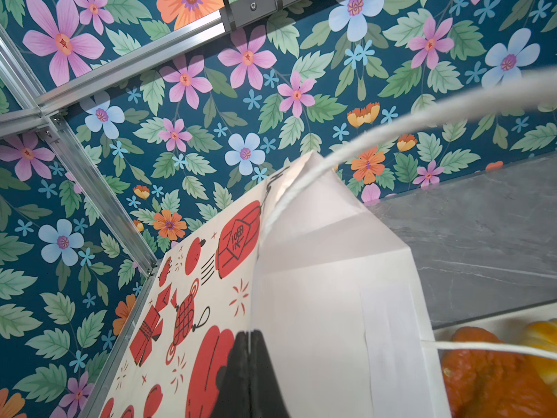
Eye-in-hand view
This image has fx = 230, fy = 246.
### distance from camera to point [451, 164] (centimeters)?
55.2

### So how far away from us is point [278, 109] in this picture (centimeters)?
47.1

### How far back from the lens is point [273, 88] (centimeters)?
45.4

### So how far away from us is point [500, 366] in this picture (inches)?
8.8

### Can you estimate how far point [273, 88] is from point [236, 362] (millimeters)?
461

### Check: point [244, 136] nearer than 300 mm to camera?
nope

